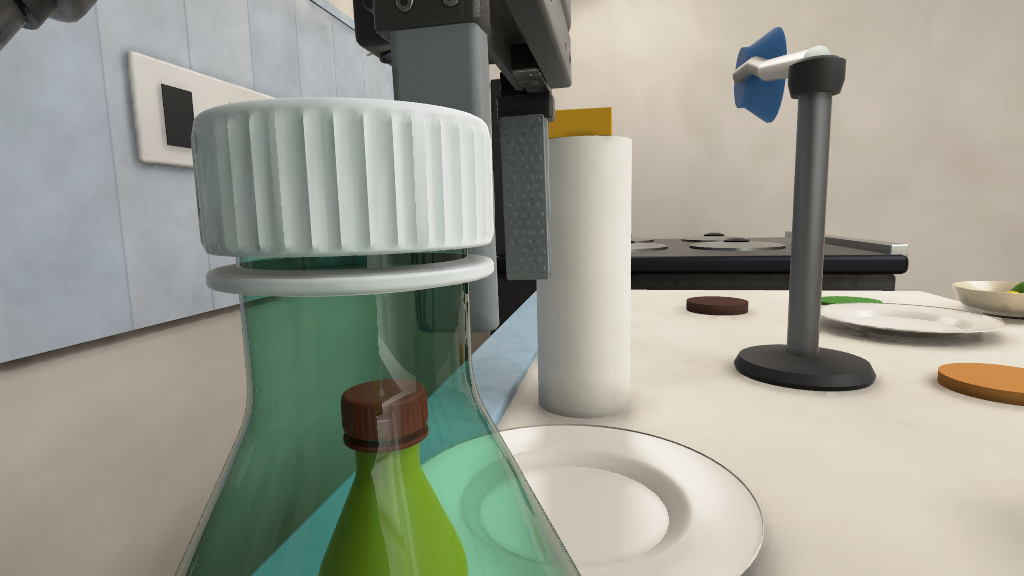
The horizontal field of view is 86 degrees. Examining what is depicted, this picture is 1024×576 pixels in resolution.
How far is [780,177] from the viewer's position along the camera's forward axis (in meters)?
2.98

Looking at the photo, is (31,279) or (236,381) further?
(236,381)

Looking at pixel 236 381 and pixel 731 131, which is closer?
pixel 236 381

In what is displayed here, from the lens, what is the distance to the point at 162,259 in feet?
3.73

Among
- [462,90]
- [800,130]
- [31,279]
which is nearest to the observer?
[462,90]

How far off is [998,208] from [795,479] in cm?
332.2

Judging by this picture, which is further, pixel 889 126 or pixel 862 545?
pixel 889 126

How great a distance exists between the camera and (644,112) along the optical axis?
120.33 inches

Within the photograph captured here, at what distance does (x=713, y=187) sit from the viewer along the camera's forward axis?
304.4 cm

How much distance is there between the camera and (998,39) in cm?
270.9

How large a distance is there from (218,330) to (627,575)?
132.8cm

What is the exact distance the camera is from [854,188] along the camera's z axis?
2916 millimetres

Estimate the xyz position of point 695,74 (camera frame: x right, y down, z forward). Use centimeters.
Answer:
(99.0, -115.2, 298.2)

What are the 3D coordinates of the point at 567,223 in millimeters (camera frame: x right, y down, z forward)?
(54, -63, 540)

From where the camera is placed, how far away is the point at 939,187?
284.3cm

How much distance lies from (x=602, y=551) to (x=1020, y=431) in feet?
1.47

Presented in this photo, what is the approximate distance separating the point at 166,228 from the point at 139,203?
7.8 cm

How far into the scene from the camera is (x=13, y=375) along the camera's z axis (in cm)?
90.1

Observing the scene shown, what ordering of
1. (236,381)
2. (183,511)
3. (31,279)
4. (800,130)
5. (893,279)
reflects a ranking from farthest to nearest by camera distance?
1. (893,279)
2. (236,381)
3. (183,511)
4. (31,279)
5. (800,130)

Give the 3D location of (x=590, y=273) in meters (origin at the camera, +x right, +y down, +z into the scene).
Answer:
(0.077, -0.014, 0.542)

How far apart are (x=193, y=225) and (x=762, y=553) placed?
1.27 m

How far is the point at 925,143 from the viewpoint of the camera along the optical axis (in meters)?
2.83

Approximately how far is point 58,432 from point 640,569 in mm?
1104
